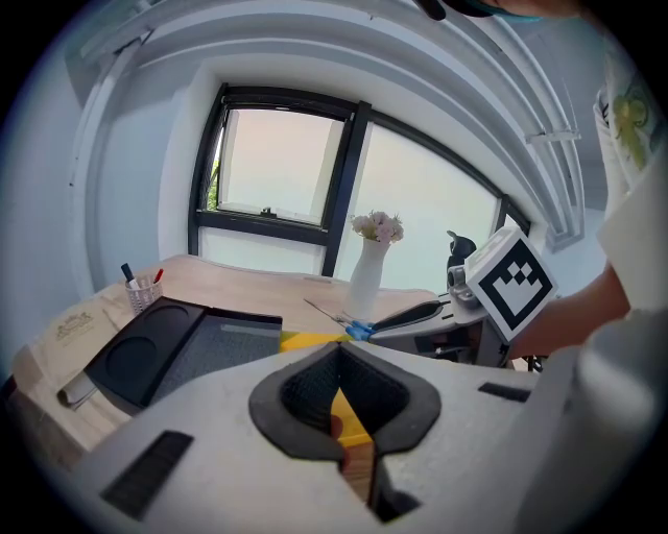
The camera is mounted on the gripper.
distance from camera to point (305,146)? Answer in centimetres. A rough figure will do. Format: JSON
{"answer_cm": 90}
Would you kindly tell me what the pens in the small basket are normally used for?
They are normally used for writing or drawing.
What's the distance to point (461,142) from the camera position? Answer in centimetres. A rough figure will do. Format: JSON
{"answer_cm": 77}
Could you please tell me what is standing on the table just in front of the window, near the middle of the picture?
It is a white vase holding pale flowers.
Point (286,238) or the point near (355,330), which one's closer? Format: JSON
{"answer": "point near (355,330)"}
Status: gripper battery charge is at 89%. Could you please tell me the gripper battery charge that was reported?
The reported gripper battery charge is 89%.
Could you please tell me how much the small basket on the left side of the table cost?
Sorry, the photo can't show its price.
